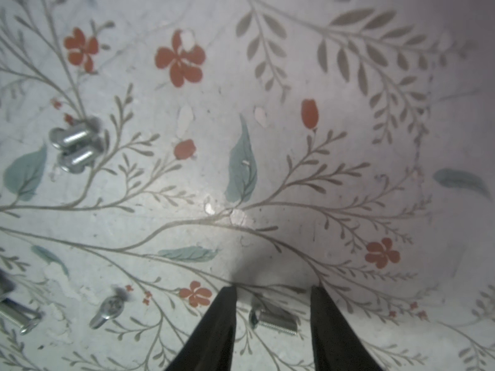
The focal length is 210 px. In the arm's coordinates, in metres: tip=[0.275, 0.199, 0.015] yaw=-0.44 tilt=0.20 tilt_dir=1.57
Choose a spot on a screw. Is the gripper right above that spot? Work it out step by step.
Screw: pixel (281, 322)
Spot straight below the gripper: (274, 291)
Gap right in the picture ~ 0.004 m
Gap up in the picture ~ -0.016 m
Picture right, in the arm's axes = (cos(yaw), sin(yaw)) = (cos(-0.44), sin(-0.44)) = (0.905, -0.426)
Picture up, in the arm's axes = (-sin(yaw), cos(yaw)) = (0.426, 0.905)
Move = gap right * picture right + gap up * picture up = 0.004 * (0.905, -0.426) + (-0.016) * (0.426, 0.905) = (-0.003, -0.016) m
Goal = tip + move = (0.275, 0.199) + (-0.003, -0.016) = (0.272, 0.183) m
Length of the move = sqrt((-0.003)**2 + (-0.016)**2) = 0.016 m
Lined up (within 0.02 m)? 0.016 < 0.02, so yes
